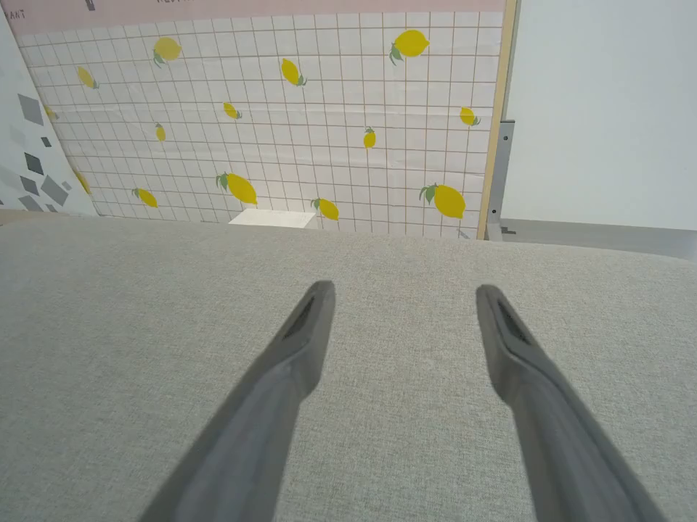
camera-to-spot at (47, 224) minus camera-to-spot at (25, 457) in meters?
0.333 m.
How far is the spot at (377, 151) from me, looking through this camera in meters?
0.881 m.
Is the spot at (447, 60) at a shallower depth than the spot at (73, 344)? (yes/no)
No.
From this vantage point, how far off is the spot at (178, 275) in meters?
0.399 m.
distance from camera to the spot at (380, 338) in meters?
0.294 m.
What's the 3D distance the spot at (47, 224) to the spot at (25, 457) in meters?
0.449 m.
